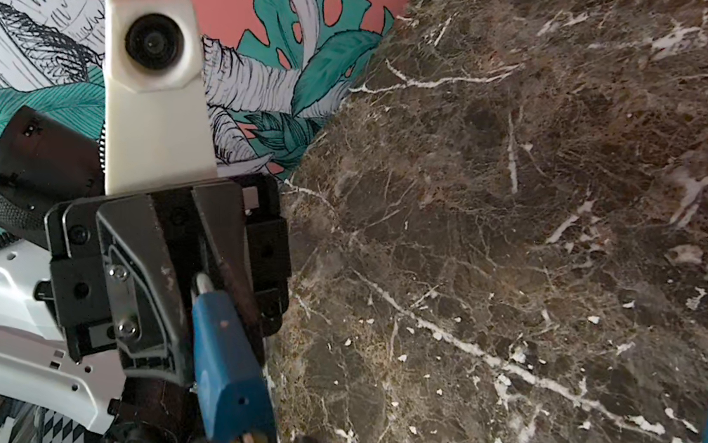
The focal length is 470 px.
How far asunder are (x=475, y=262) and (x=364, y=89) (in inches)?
13.54

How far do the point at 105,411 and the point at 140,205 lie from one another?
1.079ft

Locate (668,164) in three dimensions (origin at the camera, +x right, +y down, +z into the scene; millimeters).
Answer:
(193, -37, 355)

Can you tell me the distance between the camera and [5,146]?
0.21 m

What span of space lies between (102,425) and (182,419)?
0.08 metres

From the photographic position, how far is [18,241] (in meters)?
0.29

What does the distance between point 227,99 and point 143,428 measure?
44.9cm

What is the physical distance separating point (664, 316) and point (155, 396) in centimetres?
39.3

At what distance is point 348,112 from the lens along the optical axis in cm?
68.7

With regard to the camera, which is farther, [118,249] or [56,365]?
[56,365]

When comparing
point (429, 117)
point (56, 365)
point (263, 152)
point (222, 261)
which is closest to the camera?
point (222, 261)

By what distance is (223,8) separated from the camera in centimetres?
64.4

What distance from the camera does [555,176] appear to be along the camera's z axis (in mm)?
406

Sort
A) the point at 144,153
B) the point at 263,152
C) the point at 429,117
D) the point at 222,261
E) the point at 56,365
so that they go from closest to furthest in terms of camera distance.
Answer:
the point at 222,261, the point at 144,153, the point at 56,365, the point at 429,117, the point at 263,152

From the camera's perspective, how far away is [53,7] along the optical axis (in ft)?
1.78

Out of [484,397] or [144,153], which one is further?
[484,397]

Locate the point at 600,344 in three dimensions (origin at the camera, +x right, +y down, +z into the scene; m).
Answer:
(0.141, 0.068, 0.330)

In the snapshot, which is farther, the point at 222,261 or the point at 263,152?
the point at 263,152

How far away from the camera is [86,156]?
23.7 centimetres

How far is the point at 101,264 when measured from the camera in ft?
0.57

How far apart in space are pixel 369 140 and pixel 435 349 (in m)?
0.29

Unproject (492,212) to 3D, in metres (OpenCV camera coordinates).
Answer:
(0.108, -0.008, 0.430)

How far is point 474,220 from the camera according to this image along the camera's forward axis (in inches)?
17.30
